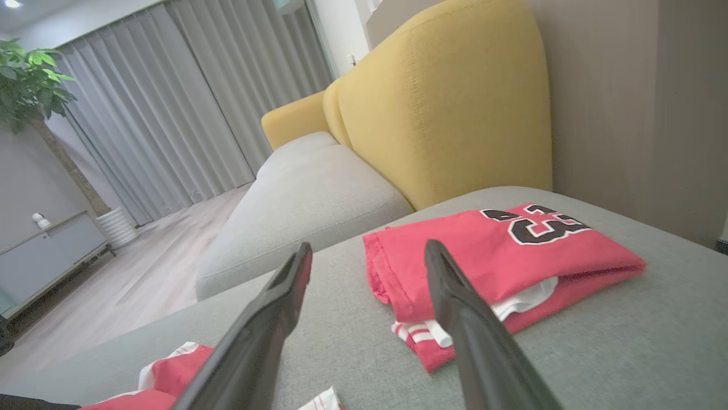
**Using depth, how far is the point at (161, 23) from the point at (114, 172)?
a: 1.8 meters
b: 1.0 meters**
a: 1.8 meters

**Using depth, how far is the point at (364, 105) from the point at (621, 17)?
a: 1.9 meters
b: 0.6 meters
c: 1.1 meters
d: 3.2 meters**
b: 0.6 meters

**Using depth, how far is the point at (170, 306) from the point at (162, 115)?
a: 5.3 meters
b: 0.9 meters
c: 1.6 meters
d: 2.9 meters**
d: 2.9 meters

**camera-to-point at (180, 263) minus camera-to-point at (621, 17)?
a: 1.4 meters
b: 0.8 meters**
a: 1.4 meters

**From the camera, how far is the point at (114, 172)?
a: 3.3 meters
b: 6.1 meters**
a: 3.3 meters

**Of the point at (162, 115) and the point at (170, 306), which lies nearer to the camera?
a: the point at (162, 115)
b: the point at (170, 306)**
b: the point at (170, 306)

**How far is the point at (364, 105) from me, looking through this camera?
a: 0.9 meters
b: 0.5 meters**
a: 0.9 meters

